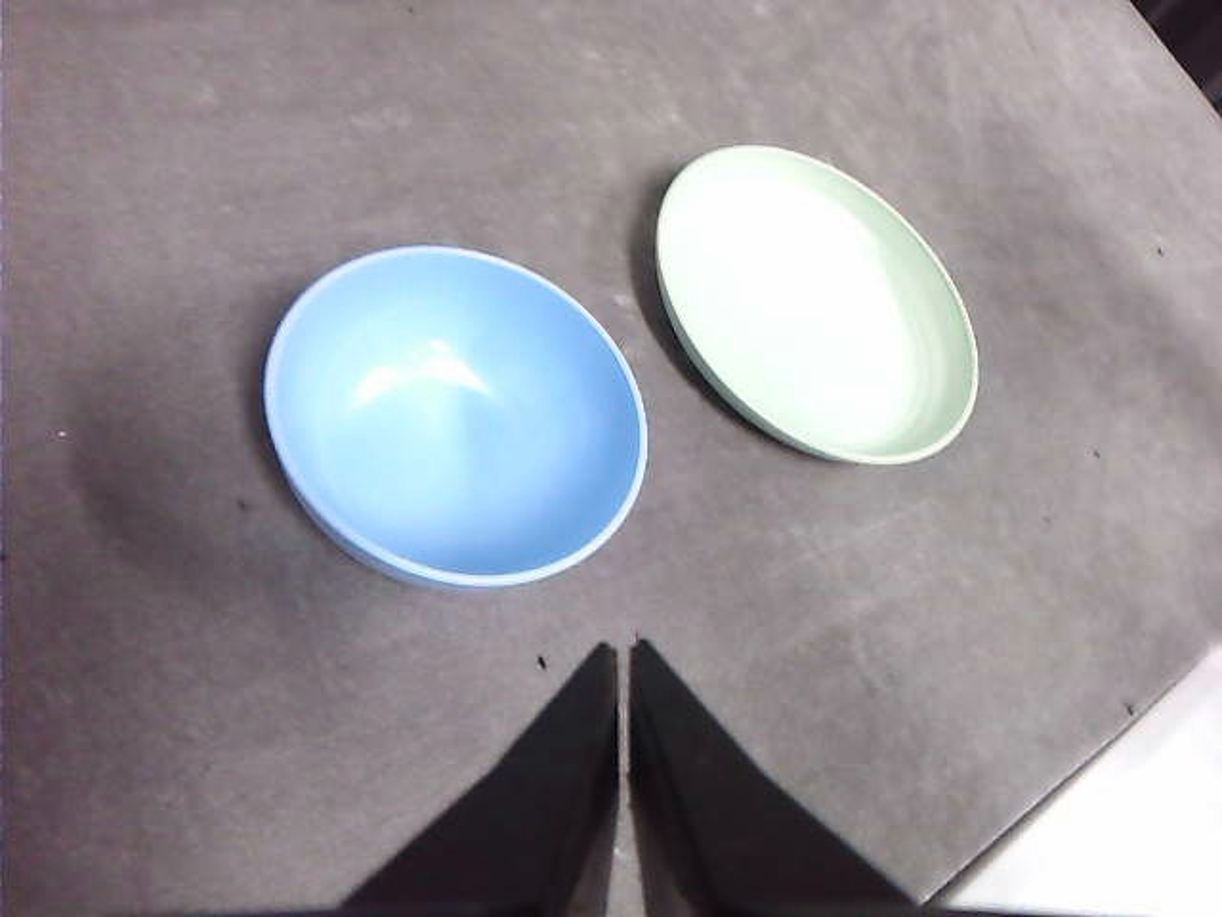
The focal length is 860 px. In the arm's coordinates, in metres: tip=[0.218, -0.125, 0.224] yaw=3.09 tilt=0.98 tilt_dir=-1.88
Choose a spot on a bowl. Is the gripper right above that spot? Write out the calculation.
Bowl: pixel (455, 411)
Where the gripper would land: (404, 870)
Error right in the picture: about -0.006 m (measured parallel to the ground, though from here the point appears right of the landing spot)
Error up in the picture: about 0.170 m
Picture right, in the arm's axes = (cos(yaw), sin(yaw)) = (cos(3.09), sin(3.09)) = (-0.999, 0.052)
Picture up, in the arm's axes = (-sin(yaw), cos(yaw)) = (-0.052, -0.999)
Move = error right * picture right + error up * picture up = -0.006 * (-0.999, 0.052) + 0.170 * (-0.052, -0.999) = (-0.003, -0.170) m
New position = tip + move = (0.218, -0.125) + (-0.003, -0.170) = (0.215, -0.295) m
Distance to move = sqrt((-0.003)^2 + (-0.170)^2) = 0.170 m
Lined up (within 0.02 m)? 0.170 >= 0.02, so no
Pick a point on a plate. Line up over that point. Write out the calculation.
Plate: pixel (814, 300)
Where the gripper would land: (404, 870)
Error right in the picture: about 0.187 m
Error up in the picture: about 0.302 m
Picture right, in the arm's axes = (cos(yaw), sin(yaw)) = (cos(3.09), sin(3.09)) = (-0.999, 0.052)
Picture up, in the arm's axes = (-sin(yaw), cos(yaw)) = (-0.052, -0.999)
Move = error right * picture right + error up * picture up = 0.187 * (-0.999, 0.052) + 0.302 * (-0.052, -0.999) = (-0.203, -0.292) m
New position = tip + move = (0.218, -0.125) + (-0.203, -0.292) = (0.015, -0.417) m
Distance to move = sqrt((-0.203)^2 + (-0.292)^2) = 0.356 m
Lined up before moving (within 0.02 m)? 0.356 >= 0.02, so no
